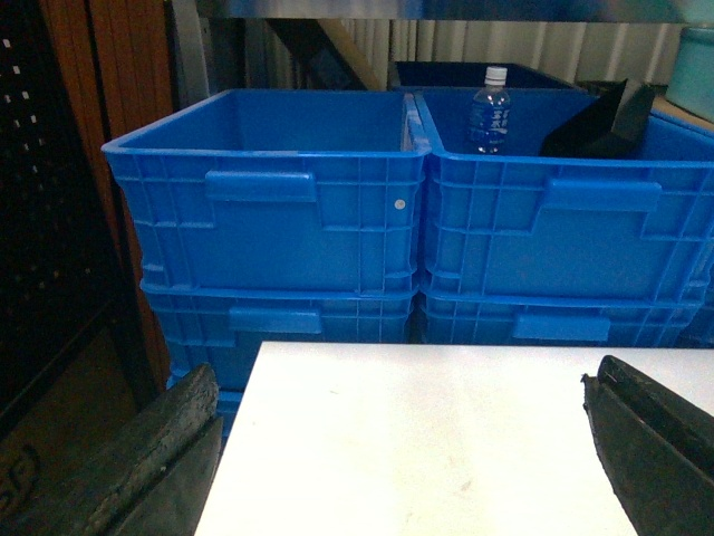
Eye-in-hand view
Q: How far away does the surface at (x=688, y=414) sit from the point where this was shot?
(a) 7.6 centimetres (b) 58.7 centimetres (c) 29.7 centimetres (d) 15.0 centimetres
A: a
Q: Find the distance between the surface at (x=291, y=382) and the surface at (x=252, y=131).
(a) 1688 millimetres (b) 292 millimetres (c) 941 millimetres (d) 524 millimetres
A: d
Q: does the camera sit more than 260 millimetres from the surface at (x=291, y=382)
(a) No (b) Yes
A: b
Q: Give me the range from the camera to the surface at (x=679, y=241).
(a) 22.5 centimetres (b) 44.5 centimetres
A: b
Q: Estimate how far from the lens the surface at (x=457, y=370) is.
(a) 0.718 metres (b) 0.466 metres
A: b
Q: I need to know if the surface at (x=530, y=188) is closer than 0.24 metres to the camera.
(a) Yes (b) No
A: b
